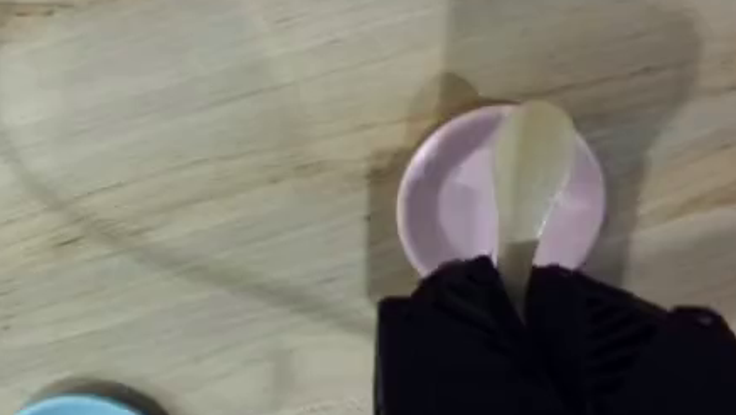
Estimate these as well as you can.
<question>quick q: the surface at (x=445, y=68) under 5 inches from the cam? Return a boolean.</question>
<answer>False</answer>
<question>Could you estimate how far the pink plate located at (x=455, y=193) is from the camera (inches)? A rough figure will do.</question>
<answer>Around 9 inches.</answer>
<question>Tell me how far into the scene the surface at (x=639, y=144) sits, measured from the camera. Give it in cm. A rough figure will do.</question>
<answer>Around 24 centimetres.</answer>
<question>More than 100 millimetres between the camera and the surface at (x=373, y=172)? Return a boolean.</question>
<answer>True</answer>
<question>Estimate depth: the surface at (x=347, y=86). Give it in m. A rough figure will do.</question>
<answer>Around 0.23 metres.</answer>
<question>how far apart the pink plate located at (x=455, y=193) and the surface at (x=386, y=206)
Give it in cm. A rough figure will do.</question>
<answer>Around 3 centimetres.</answer>
